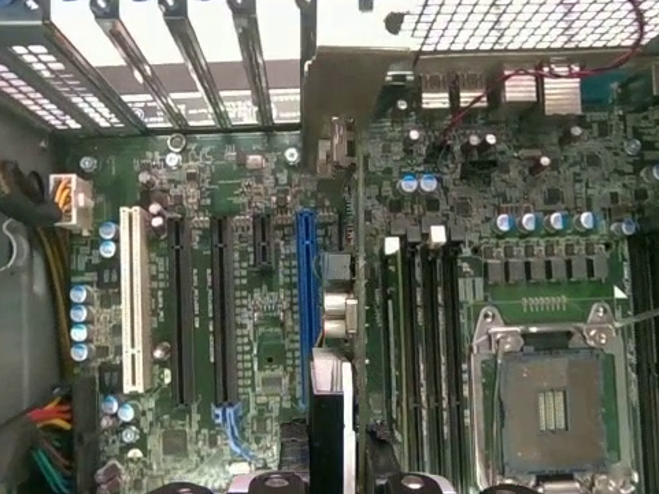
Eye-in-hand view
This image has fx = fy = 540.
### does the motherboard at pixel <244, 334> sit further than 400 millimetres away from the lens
no

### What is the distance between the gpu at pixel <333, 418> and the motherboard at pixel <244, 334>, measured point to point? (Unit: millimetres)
about 135 millimetres

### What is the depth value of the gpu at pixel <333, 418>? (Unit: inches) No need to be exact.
about 5 inches

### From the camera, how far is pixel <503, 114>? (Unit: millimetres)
about 266 millimetres

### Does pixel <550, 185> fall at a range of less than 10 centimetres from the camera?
no

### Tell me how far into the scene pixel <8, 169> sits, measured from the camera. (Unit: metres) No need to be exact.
about 0.20 metres

